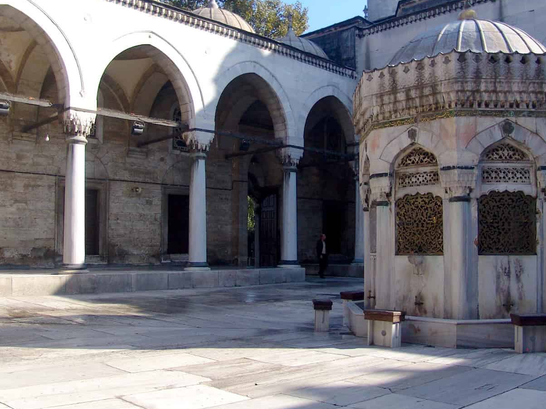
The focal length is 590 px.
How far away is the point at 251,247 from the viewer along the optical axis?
2539cm

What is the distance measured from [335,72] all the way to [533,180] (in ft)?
44.8

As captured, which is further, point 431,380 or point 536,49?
point 536,49

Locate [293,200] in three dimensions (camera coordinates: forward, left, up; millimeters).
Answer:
(17389, -609, 103)

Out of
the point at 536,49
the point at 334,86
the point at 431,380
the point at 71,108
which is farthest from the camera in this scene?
the point at 334,86

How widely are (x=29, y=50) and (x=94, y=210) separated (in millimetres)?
4598

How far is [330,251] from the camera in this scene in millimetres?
23554

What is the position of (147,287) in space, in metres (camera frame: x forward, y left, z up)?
(13.44, 2.81, -1.88)

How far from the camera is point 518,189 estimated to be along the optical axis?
20.4 feet

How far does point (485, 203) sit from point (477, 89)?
3.91 ft

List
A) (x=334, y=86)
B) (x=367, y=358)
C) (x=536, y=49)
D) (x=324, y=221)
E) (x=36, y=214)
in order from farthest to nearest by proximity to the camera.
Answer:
(x=324, y=221) > (x=334, y=86) > (x=36, y=214) > (x=536, y=49) > (x=367, y=358)

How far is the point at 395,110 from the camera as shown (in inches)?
264

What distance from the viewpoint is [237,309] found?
389 inches

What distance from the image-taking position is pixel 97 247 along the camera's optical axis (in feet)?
56.5

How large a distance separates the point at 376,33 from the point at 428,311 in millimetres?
15663

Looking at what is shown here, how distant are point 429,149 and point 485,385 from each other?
2.93 m

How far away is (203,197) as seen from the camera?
15208mm

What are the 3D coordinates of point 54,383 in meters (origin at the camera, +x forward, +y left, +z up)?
(4.30, 1.56, -1.29)

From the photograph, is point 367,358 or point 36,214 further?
point 36,214

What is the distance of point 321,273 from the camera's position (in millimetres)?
18600

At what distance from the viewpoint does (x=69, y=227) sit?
12571mm

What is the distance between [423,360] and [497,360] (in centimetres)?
65

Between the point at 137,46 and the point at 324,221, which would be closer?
the point at 137,46
